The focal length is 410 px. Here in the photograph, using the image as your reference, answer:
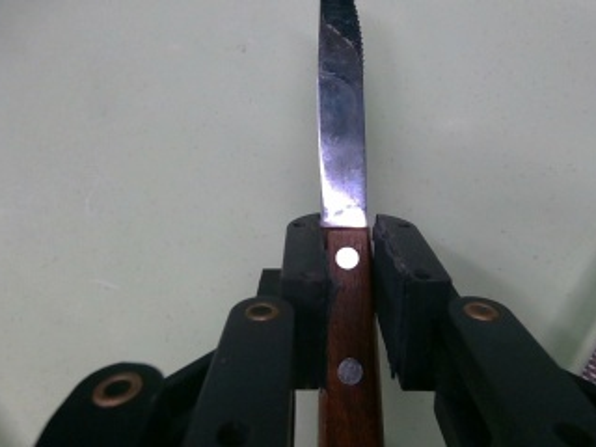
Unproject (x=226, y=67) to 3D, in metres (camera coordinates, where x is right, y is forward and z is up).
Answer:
(-0.032, 0.183, 0.070)

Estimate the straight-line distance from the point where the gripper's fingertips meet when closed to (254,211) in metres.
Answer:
0.051

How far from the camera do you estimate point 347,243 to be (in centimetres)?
9.2

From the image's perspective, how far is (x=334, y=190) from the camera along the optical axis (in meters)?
0.097

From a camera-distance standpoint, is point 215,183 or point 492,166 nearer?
point 492,166

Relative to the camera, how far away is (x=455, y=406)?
0.212ft

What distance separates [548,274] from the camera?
11.7 centimetres

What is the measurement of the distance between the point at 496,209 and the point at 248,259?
0.085 meters

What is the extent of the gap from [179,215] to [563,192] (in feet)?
0.444

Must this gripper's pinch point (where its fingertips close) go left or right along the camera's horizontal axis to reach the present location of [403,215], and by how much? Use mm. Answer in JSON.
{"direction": "right", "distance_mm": 22}

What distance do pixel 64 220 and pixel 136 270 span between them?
4.7 cm

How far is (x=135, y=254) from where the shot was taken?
0.160m

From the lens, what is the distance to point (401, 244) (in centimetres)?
8.4

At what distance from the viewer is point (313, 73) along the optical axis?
0.168m

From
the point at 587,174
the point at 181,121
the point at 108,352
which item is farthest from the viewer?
the point at 181,121

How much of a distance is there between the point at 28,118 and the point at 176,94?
0.271ft

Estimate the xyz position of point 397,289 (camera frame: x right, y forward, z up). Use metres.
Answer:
(0.019, 0.075, -0.012)

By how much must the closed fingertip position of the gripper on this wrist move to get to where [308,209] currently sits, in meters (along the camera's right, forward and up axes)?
(-0.010, 0.035, 0.011)

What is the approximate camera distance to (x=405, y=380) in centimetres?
7.4

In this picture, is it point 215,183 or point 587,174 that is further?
point 215,183

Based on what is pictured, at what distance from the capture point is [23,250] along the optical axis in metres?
0.176

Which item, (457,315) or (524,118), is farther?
(524,118)

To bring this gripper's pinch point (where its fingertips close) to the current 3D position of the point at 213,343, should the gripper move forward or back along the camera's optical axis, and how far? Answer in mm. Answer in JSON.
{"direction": "forward", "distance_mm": 26}

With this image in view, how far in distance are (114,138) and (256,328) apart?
152mm

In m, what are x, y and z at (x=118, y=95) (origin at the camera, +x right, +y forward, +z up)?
(-0.085, 0.195, 0.061)

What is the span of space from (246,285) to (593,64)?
14.4 cm

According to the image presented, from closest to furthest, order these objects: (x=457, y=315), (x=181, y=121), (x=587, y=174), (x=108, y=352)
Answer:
(x=457, y=315), (x=587, y=174), (x=108, y=352), (x=181, y=121)
